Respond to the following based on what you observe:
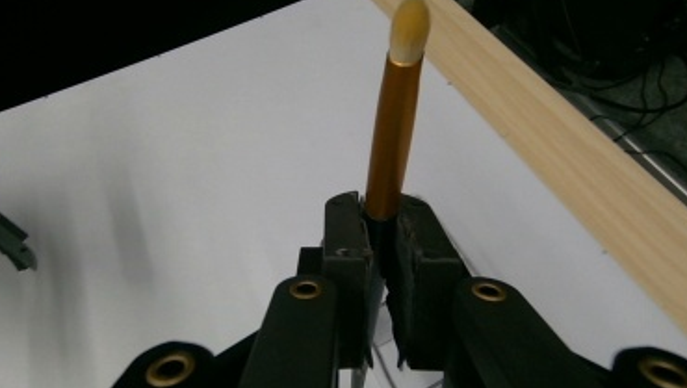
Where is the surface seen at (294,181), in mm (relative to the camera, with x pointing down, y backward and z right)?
(-11, -347, -42)

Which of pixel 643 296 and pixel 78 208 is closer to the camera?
pixel 643 296

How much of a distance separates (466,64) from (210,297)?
342mm

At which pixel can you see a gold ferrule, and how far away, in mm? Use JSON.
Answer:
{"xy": [390, 140], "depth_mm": 87}

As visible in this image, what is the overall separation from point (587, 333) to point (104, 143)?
0.434 meters

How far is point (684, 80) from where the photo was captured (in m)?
1.290

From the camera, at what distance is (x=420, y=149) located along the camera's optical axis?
0.355 metres

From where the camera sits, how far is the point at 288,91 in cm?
40.1

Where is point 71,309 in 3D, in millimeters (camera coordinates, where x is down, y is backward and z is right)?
(88, -302, -209)

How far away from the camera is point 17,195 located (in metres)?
0.360

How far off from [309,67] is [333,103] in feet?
0.188

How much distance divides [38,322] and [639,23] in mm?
1473

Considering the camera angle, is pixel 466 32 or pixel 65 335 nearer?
pixel 65 335

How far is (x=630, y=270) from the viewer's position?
12.36 inches

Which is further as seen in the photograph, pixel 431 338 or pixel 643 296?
pixel 643 296

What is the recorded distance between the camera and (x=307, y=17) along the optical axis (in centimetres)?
45.7

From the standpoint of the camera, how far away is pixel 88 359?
282 millimetres

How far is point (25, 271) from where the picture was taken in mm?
321
